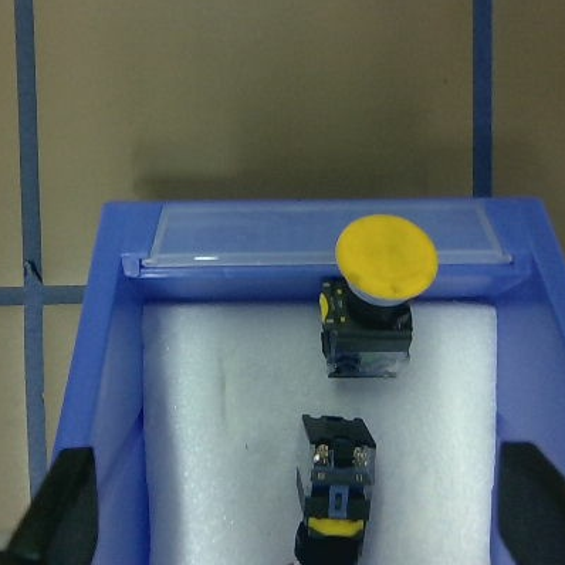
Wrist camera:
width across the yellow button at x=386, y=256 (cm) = 4
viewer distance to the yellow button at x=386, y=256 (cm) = 25
